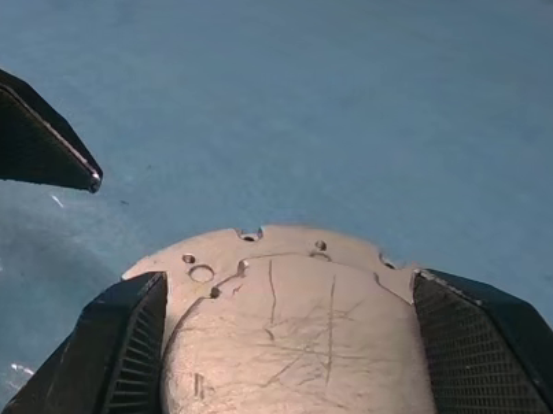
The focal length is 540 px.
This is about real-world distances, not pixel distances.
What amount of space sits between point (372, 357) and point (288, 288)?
22mm

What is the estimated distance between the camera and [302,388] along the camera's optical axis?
92 mm

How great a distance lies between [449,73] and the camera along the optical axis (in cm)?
31.1

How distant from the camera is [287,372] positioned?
0.094 m

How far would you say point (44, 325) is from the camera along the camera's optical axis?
0.489 ft

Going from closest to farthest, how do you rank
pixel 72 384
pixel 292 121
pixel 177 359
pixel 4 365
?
1. pixel 72 384
2. pixel 177 359
3. pixel 4 365
4. pixel 292 121

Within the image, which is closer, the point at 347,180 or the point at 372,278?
the point at 372,278

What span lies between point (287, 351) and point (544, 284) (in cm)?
12.8

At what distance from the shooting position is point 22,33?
295 millimetres

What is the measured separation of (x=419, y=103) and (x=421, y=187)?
2.81 inches

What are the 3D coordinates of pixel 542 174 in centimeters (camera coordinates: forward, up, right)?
(24.2, 1.4, 11.4)

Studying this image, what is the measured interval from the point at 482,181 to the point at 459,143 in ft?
0.092

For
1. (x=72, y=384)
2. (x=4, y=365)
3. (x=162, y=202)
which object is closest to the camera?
(x=72, y=384)

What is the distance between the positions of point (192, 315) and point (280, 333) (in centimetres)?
1.8

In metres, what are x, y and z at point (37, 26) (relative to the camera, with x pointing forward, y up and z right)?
(0.303, 0.103, -0.136)

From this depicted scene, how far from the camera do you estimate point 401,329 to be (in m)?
0.105

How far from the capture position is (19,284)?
6.25 inches

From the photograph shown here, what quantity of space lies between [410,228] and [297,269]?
0.098 metres

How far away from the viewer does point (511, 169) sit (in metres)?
0.242

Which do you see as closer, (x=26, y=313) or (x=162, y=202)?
(x=26, y=313)

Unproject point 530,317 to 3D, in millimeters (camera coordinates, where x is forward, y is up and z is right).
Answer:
(82, -16, 37)

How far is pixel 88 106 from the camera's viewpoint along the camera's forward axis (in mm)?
241

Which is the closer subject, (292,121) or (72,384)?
(72,384)
